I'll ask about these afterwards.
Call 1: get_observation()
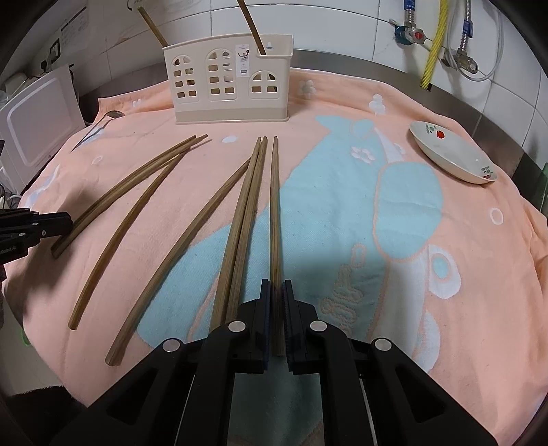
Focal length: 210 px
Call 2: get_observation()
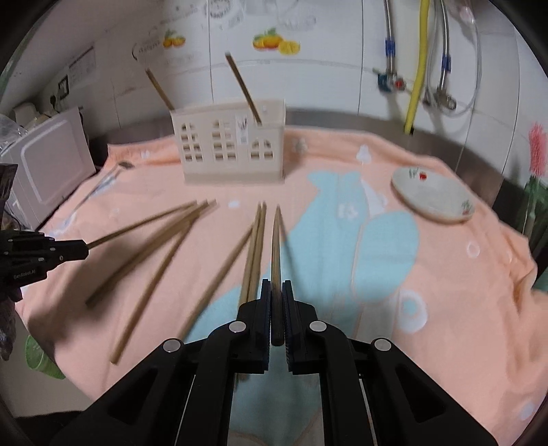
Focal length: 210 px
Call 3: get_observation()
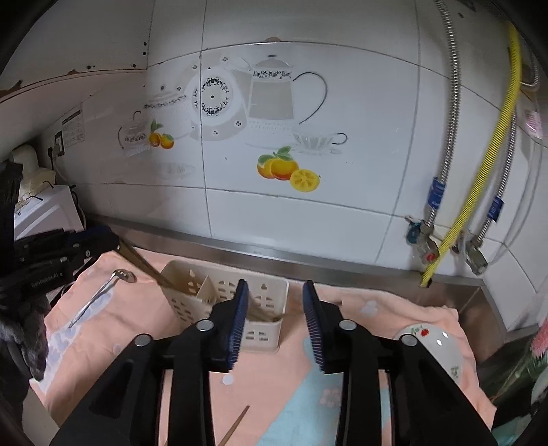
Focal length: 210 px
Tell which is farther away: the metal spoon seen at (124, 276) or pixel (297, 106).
the metal spoon seen at (124, 276)
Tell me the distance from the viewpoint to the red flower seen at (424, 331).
32.3 centimetres
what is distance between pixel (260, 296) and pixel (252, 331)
6.0 centimetres
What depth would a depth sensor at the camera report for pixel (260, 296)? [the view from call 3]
32.9 centimetres
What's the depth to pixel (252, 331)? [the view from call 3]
29.5 centimetres
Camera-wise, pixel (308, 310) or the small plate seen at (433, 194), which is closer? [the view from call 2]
pixel (308, 310)
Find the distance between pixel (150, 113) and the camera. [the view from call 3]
30.1 centimetres
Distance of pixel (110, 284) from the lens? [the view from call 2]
19.9 centimetres
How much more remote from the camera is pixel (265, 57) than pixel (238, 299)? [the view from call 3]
11.8 centimetres
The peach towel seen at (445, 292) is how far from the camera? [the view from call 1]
12.1 centimetres
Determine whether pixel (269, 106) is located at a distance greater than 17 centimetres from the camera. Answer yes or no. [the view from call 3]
yes
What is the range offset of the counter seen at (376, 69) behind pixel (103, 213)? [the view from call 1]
11.2 centimetres
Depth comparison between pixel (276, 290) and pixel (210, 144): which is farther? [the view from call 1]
pixel (210, 144)
